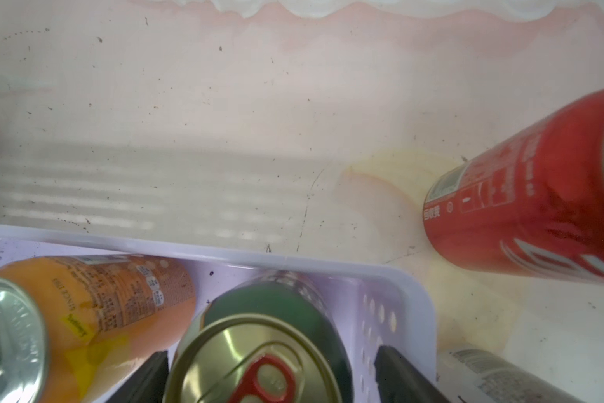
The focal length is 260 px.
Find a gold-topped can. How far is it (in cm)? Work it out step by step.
Location: (258, 391)
Opposite edges: (173, 362), (348, 362)
Size in the image = 348 - 173 = 175 px
Actual size ≈ 5.6 cm
Depth = focal length × actual size / size in the image = 260 × 5.6 / 175 = 8.3 cm
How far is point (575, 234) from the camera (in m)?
0.084
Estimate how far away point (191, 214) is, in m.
0.212
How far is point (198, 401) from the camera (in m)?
0.080
